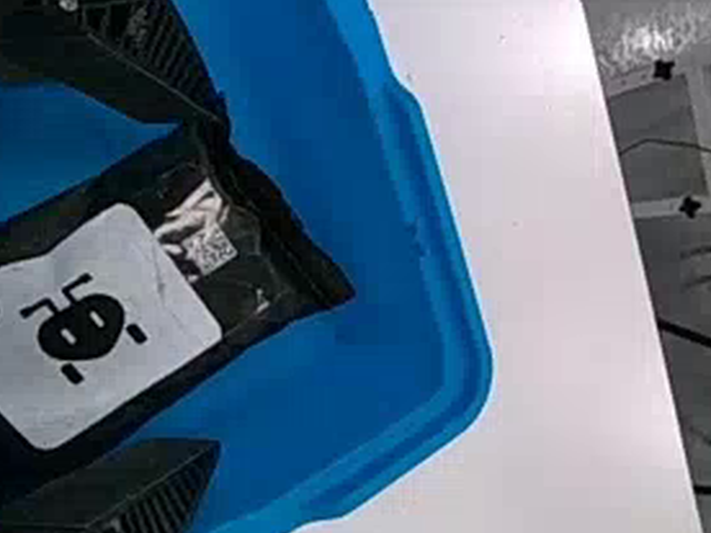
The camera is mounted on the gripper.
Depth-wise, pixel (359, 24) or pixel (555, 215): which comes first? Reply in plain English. pixel (359, 24)
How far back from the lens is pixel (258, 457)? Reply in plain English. Estimated at 19.9 centimeters.
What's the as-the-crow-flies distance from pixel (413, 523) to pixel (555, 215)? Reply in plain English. approx 18.9 centimeters
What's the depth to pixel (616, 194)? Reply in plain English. Pixel (616, 194) sits about 34.1 centimeters away.
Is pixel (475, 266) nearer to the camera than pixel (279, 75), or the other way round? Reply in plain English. Should be pixel (279, 75).
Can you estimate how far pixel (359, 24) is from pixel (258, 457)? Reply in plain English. Roughly 15.2 centimeters in a straight line.
